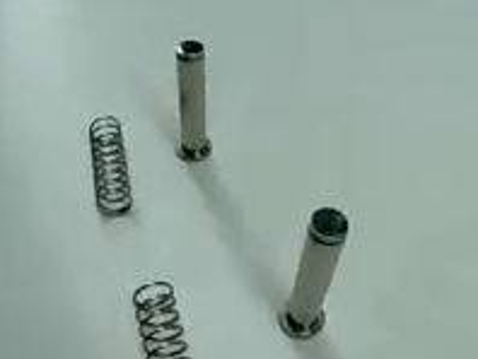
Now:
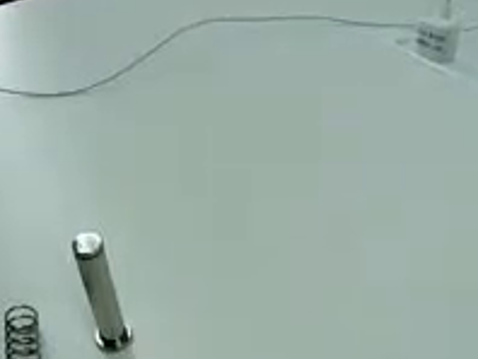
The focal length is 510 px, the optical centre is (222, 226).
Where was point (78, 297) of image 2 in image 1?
[158, 114]
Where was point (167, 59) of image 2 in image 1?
out of view
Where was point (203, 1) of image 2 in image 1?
out of view
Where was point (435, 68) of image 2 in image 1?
out of view
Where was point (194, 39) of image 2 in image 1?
out of view
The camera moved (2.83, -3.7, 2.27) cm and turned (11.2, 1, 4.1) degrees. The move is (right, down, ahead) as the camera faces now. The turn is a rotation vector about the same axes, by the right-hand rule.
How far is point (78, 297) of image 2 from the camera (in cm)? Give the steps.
Same point in image 1: (158, 114)
Lens distortion: too large to triangulate
Estimated depth ≈ 23.4 cm
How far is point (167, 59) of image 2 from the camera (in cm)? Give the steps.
Same point in image 1: out of view, so can't triangulate
Estimated depth ≈ 44.9 cm
